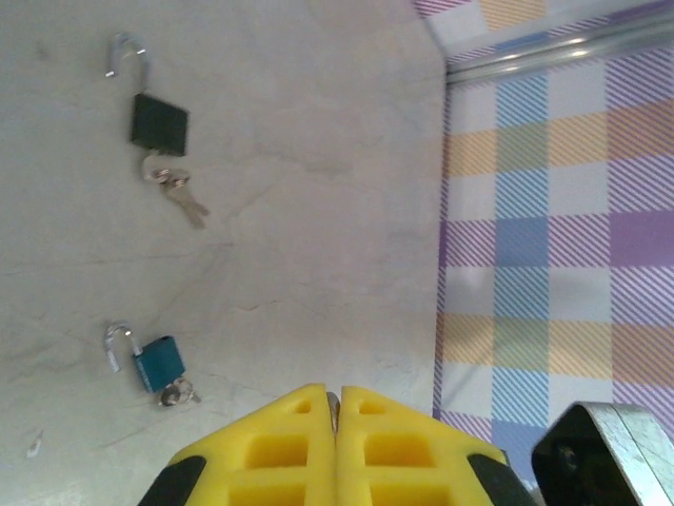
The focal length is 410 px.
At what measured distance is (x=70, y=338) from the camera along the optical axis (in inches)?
8.12

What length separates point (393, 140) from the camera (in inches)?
21.71

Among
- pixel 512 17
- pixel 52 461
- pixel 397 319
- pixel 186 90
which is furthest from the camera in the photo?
pixel 512 17

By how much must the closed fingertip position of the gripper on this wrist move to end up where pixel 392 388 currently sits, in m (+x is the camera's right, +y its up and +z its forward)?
(0.079, -0.139, 0.446)

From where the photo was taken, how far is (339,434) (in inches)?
2.74

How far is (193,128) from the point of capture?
0.273m

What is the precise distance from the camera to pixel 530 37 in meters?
0.717

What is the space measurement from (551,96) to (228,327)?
0.724 m

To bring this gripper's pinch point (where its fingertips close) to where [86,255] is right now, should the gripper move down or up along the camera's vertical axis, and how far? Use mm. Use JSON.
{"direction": "up", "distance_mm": 35}

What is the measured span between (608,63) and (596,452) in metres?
0.789

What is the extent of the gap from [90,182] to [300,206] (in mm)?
186

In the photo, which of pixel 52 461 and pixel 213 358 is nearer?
pixel 52 461

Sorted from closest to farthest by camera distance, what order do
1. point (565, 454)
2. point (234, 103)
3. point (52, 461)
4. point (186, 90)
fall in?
point (565, 454), point (52, 461), point (186, 90), point (234, 103)

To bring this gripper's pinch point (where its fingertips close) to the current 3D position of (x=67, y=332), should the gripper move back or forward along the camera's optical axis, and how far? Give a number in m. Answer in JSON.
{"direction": "forward", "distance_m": 0.113}

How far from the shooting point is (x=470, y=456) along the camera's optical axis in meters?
0.062

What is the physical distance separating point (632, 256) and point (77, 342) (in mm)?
738

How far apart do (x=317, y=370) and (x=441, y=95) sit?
56.0 centimetres

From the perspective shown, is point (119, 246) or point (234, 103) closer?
point (119, 246)

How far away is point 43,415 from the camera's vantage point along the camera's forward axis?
0.196 metres

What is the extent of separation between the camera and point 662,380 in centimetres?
59.7

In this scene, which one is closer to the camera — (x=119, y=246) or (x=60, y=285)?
(x=60, y=285)

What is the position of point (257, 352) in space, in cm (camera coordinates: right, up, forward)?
(-5.7, -7.6, 32.3)

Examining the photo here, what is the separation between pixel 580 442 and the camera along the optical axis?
130 millimetres

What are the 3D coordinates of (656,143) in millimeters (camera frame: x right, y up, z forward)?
(511, 173, 642)

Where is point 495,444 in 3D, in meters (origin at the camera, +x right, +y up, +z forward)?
(0.280, -0.323, 0.698)

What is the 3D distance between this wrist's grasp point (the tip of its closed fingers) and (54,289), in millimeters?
175

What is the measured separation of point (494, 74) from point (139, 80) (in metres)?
0.723
